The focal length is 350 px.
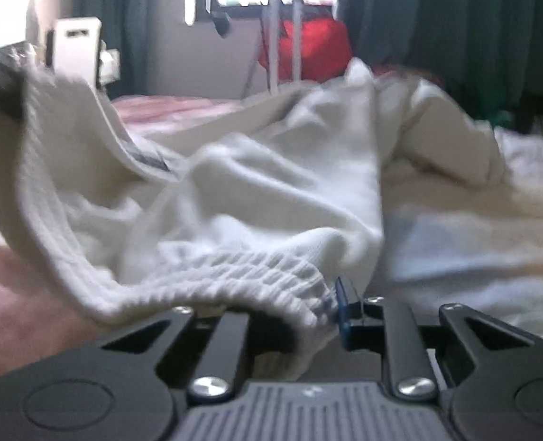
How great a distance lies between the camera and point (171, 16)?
1643mm

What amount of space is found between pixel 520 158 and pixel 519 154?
0.054 ft

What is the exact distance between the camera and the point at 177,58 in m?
1.736

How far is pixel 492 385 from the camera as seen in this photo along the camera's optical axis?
0.162 feet

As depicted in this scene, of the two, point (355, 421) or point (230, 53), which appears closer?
point (355, 421)

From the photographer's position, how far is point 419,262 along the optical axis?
259 mm

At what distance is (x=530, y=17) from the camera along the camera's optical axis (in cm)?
108.3

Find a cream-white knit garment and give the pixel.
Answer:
[261, 173]

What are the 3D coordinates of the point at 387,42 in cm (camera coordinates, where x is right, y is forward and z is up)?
(48.8, 134.7, 77.8)

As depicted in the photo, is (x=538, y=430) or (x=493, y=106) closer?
(x=538, y=430)

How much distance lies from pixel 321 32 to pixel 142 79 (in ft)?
3.543

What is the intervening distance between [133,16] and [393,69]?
139.6cm

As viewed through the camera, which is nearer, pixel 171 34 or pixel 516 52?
pixel 516 52

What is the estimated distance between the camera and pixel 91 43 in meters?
1.280

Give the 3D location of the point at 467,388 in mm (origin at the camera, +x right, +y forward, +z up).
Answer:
(33, 50, -30)

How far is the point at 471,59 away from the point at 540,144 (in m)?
1.049

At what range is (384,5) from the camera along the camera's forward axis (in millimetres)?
1281

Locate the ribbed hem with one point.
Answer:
[261,273]

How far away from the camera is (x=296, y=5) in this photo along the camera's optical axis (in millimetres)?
1142
